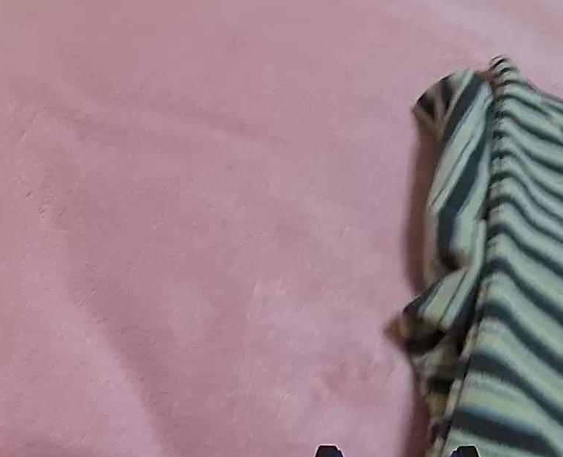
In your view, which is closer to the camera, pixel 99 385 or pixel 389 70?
pixel 99 385

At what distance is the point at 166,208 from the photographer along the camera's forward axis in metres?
0.171

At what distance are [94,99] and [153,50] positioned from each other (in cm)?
4.6

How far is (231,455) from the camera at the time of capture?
4.72 inches

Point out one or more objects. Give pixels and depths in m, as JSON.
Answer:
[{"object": "pink blanket", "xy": [134, 214], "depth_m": 0.168}]

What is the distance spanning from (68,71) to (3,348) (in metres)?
0.149

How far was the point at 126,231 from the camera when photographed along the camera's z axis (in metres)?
0.163

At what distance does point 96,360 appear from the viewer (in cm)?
13.6

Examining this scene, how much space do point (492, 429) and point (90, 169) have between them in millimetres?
180

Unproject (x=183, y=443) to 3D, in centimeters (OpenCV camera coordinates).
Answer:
(-3.2, 6.1, 12.2)

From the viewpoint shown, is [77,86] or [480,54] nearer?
[77,86]

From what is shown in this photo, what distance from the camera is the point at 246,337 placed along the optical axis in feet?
0.465

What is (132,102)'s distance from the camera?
0.674ft

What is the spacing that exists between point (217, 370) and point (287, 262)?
46 mm

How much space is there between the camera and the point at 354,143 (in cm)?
20.4

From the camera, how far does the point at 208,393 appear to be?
13.1 cm

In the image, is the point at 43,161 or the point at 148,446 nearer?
the point at 148,446

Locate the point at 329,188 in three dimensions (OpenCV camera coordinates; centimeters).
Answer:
(1.9, -1.7, 18.6)
